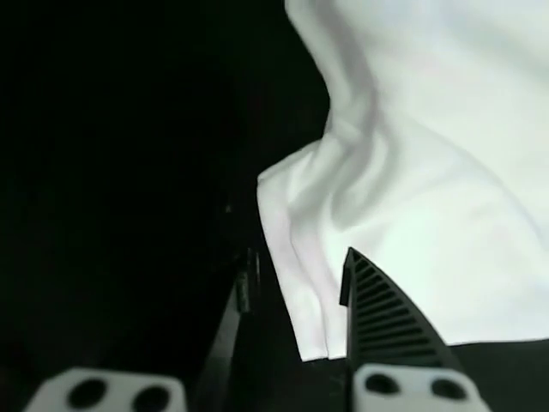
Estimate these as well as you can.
The spot at (39, 172) lies at roughly 16.4 cm from the camera.
The distance between the lens and the spot at (131, 317) is 19.7 cm.
The straight-line distance between the spot at (131, 317) and the spot at (39, 172) is 8.2 cm.
From the lens, the spot at (288, 63) is about 14.4 cm away.
When the spot at (370, 324) and the spot at (141, 89) are compared by camera distance, the farther is the spot at (141, 89).
Seen from the camera, the spot at (300, 274) lies at a depth of 17.9 cm.
In camera coordinates, the spot at (250, 178) has a depth of 16.3 cm.
